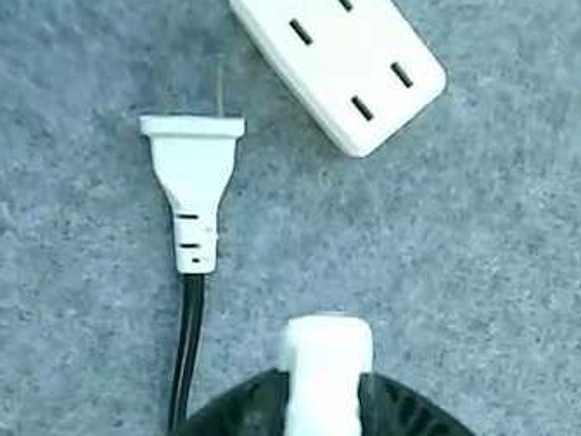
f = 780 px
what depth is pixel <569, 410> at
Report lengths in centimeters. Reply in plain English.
The camera is 22.3 cm from pixel <569, 410>.
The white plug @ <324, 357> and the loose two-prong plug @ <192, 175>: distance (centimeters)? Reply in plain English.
8.0 cm or so.
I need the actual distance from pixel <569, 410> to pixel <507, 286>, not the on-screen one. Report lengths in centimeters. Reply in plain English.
Around 4.4 cm, point to point.
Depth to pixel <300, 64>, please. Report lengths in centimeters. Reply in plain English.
I'd say 18.1 cm.
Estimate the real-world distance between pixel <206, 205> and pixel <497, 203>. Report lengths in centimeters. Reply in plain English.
Approximately 7.9 cm.
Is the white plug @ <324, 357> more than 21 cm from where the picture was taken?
no
